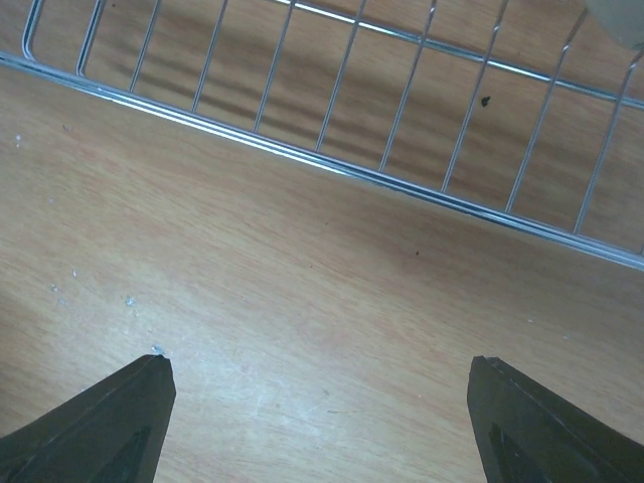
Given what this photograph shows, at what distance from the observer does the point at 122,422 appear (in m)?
0.07

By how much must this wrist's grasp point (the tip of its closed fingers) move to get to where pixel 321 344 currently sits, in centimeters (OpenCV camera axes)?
(0.1, 2.1, 10.9)

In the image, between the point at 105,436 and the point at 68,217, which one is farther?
the point at 68,217

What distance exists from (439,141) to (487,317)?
93 mm

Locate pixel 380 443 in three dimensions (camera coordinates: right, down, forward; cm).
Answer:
(3.2, 10.6, 20.3)

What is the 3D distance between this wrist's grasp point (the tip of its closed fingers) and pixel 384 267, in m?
0.11

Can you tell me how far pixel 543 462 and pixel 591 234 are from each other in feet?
0.56

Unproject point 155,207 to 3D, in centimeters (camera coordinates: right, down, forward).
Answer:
(-8.6, -1.6, 20.8)

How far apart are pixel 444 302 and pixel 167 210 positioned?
15.1cm

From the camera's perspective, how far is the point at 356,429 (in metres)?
0.20

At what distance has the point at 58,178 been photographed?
0.21 m

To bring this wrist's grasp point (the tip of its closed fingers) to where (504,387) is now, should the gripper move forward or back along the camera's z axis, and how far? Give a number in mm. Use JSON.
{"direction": "back", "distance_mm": 18}

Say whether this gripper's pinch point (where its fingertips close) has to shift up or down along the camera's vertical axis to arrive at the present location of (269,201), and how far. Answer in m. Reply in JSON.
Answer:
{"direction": "up", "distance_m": 0.053}

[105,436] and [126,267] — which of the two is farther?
[126,267]

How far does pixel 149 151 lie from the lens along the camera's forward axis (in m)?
0.21

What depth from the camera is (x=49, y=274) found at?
0.690ft

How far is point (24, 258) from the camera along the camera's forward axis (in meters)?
0.21

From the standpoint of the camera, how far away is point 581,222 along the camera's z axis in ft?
0.64

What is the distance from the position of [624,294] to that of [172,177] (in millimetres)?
239

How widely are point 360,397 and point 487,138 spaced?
0.15m

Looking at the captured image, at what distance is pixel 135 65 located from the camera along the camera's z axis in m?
0.21

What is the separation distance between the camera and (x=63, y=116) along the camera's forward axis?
210 millimetres

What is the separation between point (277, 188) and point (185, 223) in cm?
5.2

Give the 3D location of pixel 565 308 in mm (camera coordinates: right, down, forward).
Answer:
(124, 35, 198)

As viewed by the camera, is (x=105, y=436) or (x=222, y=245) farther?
(x=222, y=245)
